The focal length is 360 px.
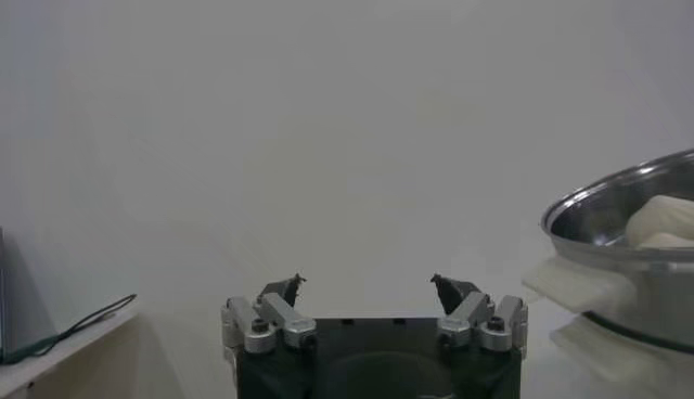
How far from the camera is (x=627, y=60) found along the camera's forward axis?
569 mm

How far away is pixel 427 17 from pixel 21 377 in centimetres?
80.8

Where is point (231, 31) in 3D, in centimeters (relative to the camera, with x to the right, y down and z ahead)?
(-19.6, -28.2, 59.2)

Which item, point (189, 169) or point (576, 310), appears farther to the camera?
point (189, 169)

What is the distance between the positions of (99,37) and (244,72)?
0.26m

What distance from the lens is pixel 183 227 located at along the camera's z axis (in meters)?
0.64

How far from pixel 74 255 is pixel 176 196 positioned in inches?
9.45

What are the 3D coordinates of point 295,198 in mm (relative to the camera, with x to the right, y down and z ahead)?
(-93, -4, 623)

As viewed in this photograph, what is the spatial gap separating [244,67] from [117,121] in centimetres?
25.0

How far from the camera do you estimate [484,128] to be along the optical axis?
590mm

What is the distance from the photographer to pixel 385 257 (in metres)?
0.63

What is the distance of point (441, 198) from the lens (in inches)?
23.99

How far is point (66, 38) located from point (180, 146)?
0.27m

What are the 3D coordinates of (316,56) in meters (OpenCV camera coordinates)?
(-0.054, -0.238, 0.589)

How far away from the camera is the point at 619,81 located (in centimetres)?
57.3

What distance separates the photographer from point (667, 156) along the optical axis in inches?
15.34

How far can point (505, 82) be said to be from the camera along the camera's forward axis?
579 millimetres

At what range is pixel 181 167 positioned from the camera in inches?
24.77

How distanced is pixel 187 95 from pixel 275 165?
19.4 centimetres

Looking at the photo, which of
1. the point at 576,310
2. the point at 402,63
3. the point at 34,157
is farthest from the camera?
the point at 34,157

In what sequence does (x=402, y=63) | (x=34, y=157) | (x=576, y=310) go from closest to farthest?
(x=576, y=310) < (x=402, y=63) < (x=34, y=157)

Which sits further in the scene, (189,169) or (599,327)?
(189,169)
